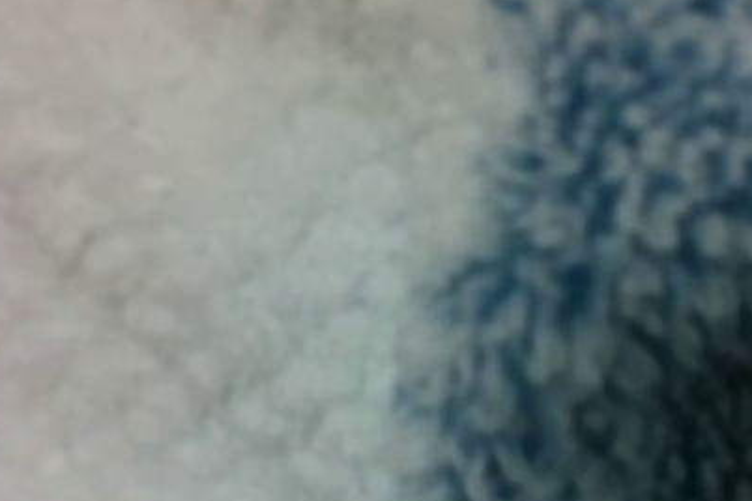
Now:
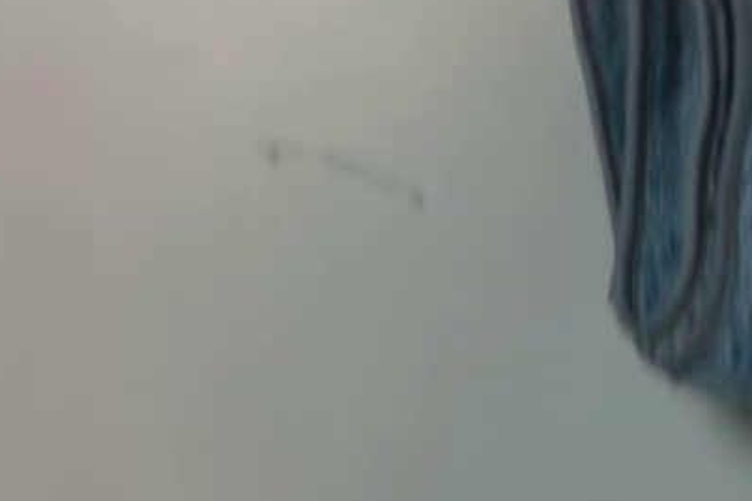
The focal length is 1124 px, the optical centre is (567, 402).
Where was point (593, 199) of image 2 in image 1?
out of view
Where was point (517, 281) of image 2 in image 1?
out of view
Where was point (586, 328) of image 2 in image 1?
out of view
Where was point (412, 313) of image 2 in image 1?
out of view
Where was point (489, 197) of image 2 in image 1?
out of view
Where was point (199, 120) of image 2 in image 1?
out of view
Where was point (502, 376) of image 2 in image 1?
out of view
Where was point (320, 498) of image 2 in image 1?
out of view
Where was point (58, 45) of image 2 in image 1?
out of view
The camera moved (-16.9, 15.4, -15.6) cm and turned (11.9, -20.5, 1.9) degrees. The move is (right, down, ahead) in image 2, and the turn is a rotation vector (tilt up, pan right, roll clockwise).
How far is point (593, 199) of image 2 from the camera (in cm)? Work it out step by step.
Match in image 1: out of view, so can't triangulate
Depth ≈ 36.4 cm
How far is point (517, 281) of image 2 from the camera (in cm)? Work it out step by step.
Match in image 1: out of view, so can't triangulate
Depth ≈ 36.7 cm
